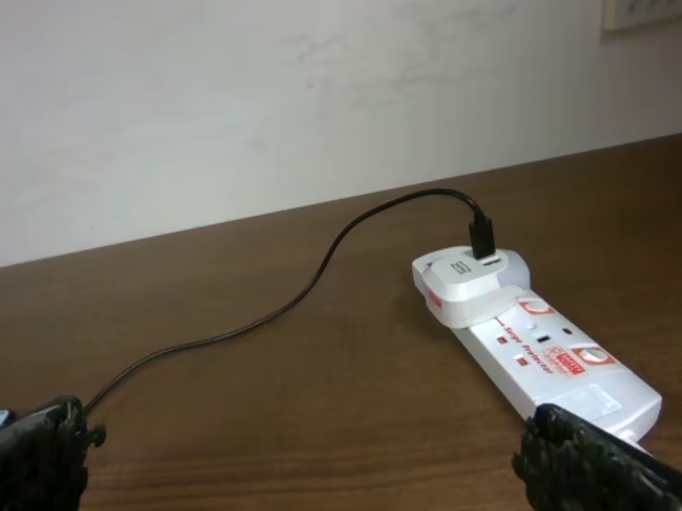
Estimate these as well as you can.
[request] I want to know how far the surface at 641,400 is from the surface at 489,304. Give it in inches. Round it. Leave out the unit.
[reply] 4
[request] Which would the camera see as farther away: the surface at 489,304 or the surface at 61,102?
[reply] surface at 61,102
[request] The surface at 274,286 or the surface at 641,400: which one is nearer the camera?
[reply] surface at 641,400
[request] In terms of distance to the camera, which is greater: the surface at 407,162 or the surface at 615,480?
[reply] surface at 407,162
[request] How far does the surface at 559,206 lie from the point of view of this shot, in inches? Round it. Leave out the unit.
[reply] 20
